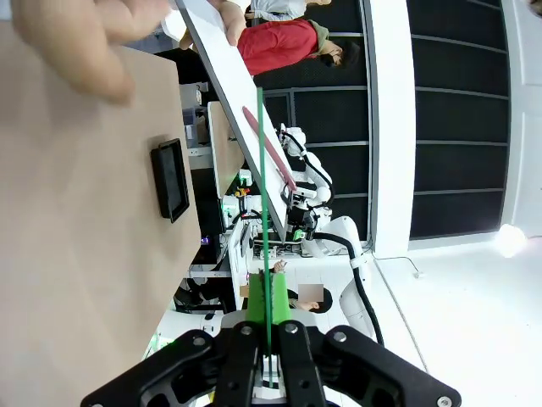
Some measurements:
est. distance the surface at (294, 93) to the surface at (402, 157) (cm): 190.6
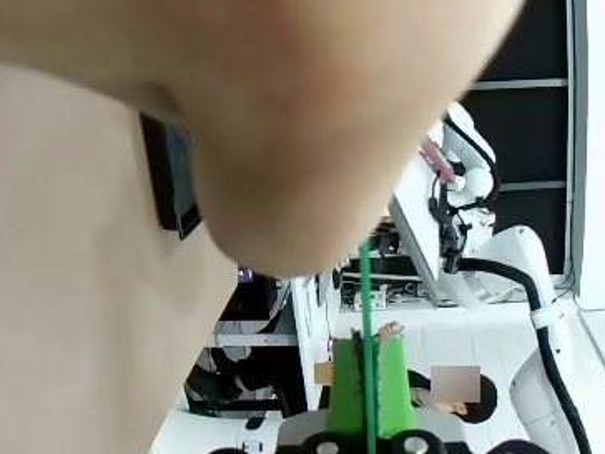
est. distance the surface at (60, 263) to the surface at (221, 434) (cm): 55.2
